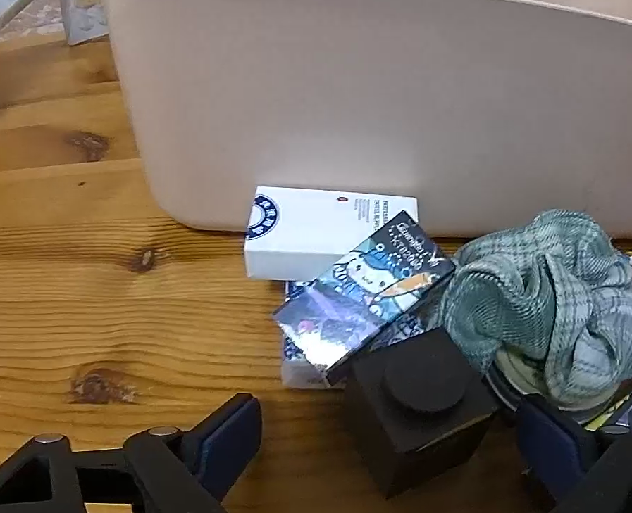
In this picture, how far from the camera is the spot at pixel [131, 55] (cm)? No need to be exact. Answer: 16 centimeters
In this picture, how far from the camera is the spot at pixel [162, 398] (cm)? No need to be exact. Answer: 18 centimeters
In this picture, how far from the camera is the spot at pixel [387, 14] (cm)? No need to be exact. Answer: 14 centimeters
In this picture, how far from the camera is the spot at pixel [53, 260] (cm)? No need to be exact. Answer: 22 centimeters
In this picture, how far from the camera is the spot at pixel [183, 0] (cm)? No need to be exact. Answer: 14 centimeters
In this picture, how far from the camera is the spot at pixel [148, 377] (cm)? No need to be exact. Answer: 18 centimeters
